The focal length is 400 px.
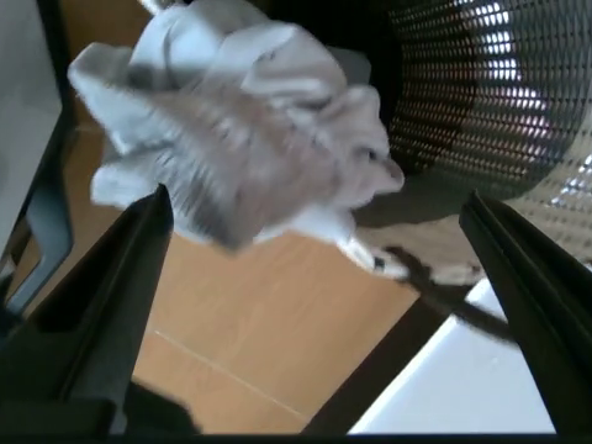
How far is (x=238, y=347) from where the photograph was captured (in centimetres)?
73.3

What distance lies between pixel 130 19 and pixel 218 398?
0.653 m

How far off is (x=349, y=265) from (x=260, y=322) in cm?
19.2

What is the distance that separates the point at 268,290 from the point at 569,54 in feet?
1.761

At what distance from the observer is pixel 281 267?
0.702 m

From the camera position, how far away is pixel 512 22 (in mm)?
496

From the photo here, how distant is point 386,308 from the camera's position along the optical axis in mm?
800

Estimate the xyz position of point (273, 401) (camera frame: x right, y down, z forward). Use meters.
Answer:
(-0.046, 0.359, 0.803)

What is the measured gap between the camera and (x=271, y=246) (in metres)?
0.688

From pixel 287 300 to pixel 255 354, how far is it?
0.123m

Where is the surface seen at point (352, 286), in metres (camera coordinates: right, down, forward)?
(0.105, 0.122, 0.762)

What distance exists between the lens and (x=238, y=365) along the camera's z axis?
2.452ft

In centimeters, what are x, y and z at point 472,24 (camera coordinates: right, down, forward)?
(23.4, -26.3, 53.5)

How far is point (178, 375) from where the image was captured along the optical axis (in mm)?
719

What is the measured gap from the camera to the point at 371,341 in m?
0.820

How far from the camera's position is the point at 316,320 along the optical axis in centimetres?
76.4

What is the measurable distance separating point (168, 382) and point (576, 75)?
29.81 inches

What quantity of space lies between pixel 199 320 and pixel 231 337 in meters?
0.071
